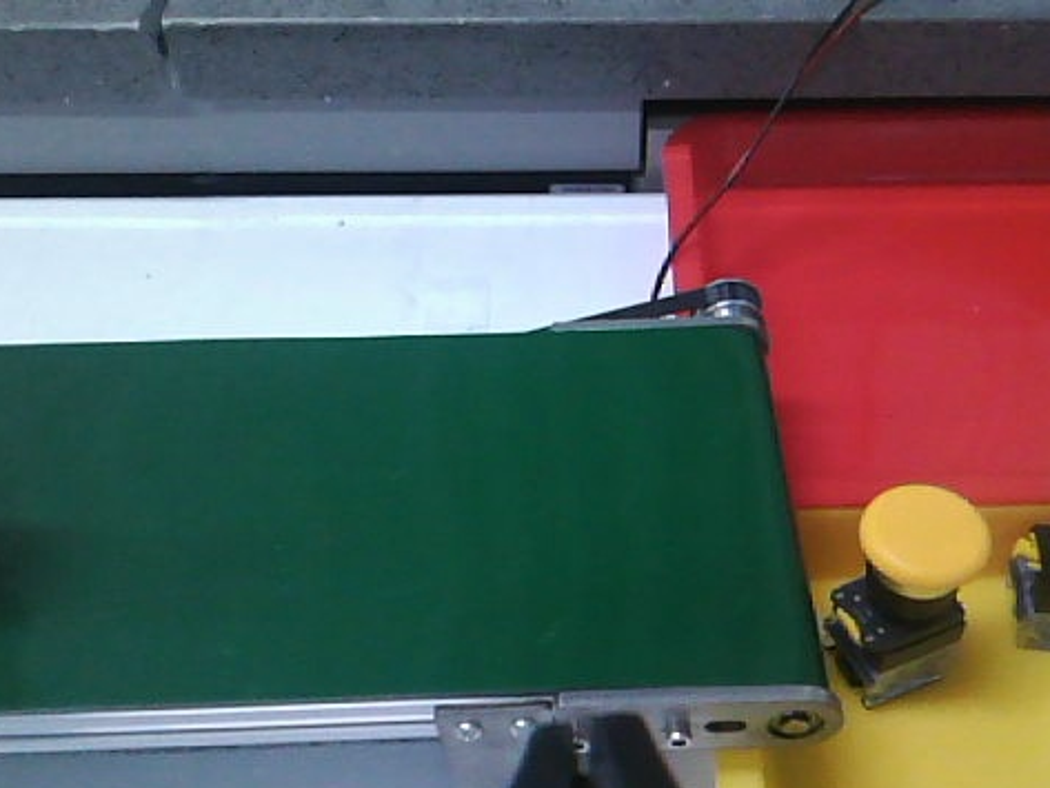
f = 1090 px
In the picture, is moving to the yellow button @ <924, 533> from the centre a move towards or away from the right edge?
Towards.
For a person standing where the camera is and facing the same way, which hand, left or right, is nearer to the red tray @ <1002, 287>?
Right.
